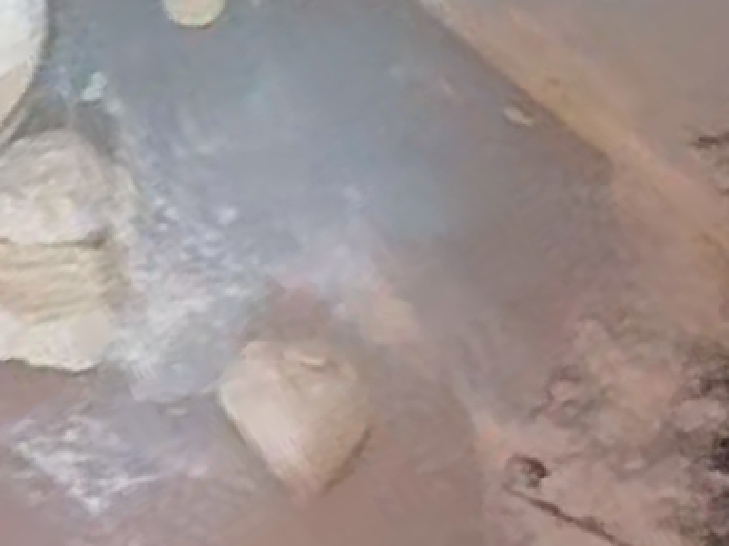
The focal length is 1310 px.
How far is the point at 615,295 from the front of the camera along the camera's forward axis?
0.549 m

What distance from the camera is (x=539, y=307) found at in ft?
1.796

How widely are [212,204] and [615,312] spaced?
178 mm

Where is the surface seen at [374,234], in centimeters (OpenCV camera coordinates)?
(0.4, -1.6, 55.9)

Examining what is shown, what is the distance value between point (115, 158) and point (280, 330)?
109 millimetres

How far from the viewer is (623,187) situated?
22.48 inches

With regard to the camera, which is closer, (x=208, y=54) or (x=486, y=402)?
(x=486, y=402)

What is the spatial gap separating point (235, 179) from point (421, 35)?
11.0 centimetres

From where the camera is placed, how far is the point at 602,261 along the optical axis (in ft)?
1.825

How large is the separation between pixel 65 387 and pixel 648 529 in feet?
0.786

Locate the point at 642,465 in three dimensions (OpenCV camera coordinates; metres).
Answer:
(0.110, 0.076, 0.518)

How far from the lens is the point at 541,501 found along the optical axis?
51.5 centimetres

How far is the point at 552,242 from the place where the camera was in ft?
1.837

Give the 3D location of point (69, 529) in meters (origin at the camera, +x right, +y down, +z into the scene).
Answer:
(-0.116, 0.101, 0.517)

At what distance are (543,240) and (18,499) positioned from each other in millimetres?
240

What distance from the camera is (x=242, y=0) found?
610 mm

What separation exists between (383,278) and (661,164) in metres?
0.132

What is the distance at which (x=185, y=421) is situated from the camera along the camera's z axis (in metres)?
0.530

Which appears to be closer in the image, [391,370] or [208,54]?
[391,370]

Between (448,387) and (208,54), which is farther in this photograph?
(208,54)

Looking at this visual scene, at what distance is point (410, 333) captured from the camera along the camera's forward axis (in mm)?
542
